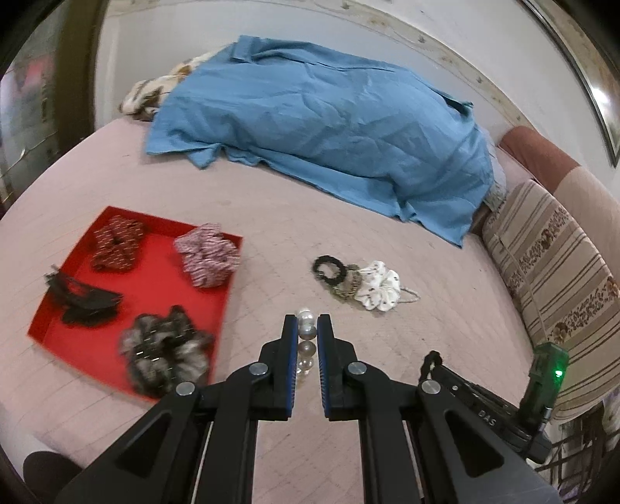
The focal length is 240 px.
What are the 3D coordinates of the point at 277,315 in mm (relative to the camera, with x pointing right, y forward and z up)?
(-40, 298, -70)

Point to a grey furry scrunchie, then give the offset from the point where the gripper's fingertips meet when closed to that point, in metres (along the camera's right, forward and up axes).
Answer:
(165, 349), offset (-0.132, 0.050, -0.048)

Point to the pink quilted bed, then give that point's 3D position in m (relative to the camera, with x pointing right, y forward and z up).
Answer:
(271, 209), at (-0.069, 0.436, 0.095)

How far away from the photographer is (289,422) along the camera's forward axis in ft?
0.682

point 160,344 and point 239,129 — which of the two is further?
point 239,129

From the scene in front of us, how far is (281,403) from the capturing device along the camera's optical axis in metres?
0.066

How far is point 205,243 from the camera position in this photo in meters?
0.273

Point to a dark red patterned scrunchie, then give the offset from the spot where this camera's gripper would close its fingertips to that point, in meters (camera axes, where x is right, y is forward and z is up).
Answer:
(116, 242), offset (-0.255, 0.109, 0.059)

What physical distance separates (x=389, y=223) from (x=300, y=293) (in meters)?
0.327

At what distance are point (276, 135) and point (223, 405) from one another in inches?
21.87

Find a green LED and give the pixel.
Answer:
(558, 373)

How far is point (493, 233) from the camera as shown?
64.9 cm

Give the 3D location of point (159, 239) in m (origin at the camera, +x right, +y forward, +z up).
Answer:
(-0.218, 0.300, 0.030)

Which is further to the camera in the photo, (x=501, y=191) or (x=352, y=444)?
(x=501, y=191)

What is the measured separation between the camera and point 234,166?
0.505m

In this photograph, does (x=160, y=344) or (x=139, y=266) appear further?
(x=139, y=266)

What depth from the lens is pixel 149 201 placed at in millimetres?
347

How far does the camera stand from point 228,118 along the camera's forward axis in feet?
1.527

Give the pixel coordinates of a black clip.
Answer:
[83,296]

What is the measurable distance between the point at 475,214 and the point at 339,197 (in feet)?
1.913

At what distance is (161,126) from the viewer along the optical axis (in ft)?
1.447

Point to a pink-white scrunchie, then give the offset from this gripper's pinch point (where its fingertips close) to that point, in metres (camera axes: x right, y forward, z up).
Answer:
(207, 258), offset (-0.120, 0.136, 0.036)

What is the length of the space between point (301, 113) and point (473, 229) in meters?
0.739
